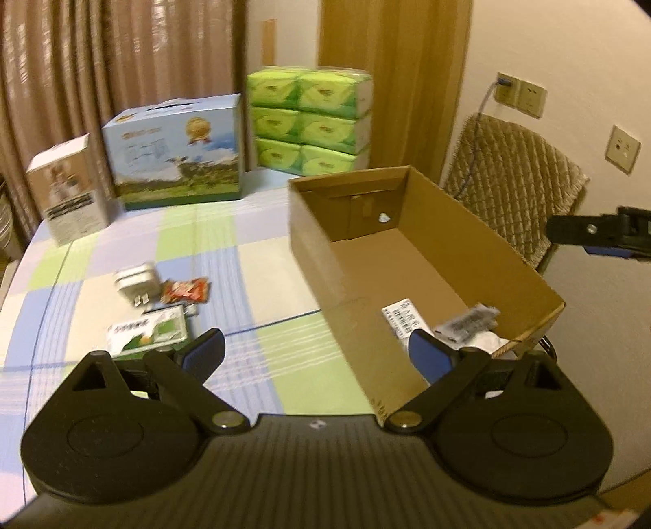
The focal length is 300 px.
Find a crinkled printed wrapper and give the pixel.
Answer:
[467, 323]

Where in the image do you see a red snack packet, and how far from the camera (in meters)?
(185, 290), 0.399 meters

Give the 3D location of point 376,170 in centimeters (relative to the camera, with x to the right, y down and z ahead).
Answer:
(9.1, -13.8, 45.4)

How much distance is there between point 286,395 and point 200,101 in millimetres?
548

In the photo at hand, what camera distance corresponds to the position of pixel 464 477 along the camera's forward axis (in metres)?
0.04

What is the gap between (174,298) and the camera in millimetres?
392

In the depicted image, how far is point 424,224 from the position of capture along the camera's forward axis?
0.48 metres

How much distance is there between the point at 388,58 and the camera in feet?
2.13

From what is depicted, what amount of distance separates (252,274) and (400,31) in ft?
2.31

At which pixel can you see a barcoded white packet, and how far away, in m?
(401, 318), 0.364 m

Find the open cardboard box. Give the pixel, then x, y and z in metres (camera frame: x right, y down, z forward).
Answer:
(525, 268), at (0.246, 0.010, 0.302)

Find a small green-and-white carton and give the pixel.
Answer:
(149, 332)

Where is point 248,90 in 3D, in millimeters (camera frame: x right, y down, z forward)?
(-159, -389, 610)

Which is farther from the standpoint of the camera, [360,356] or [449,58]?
[449,58]

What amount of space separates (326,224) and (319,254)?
144 mm

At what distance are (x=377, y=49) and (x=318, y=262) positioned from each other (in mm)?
607

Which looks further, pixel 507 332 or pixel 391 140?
pixel 391 140

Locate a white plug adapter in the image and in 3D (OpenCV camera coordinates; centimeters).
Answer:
[136, 280], at (-24.4, 2.8, 35.6)

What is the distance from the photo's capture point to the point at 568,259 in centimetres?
61.4

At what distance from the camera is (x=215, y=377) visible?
0.32 m

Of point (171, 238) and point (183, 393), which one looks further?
point (171, 238)

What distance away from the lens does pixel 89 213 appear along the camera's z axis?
1.568 feet

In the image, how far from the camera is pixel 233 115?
49.3 cm
